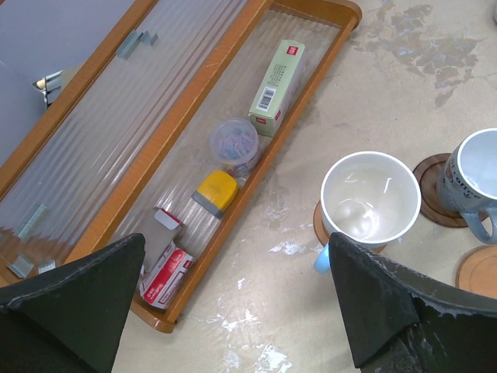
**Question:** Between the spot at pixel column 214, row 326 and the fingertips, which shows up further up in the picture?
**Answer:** the fingertips

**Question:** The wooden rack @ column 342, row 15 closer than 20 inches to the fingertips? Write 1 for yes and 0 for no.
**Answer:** 1

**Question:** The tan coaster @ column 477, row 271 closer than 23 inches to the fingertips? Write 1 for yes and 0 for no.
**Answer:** 1

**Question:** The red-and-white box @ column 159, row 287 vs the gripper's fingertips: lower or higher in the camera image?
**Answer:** lower

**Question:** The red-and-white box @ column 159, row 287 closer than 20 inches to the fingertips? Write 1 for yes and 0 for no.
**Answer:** 1

